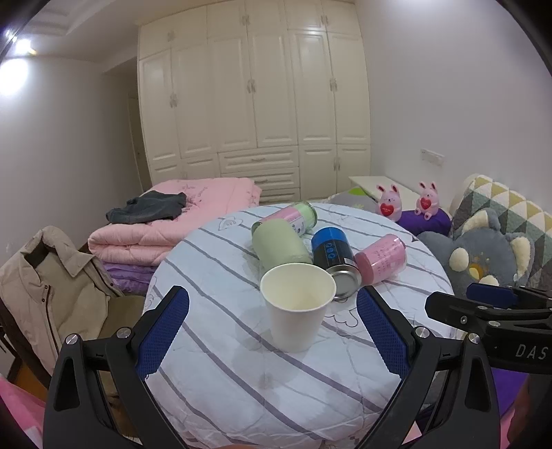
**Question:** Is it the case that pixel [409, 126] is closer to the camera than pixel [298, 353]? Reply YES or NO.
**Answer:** NO.

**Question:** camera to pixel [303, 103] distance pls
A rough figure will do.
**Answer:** 1.8 m.

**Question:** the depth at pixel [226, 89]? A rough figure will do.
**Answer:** 1.7 m.

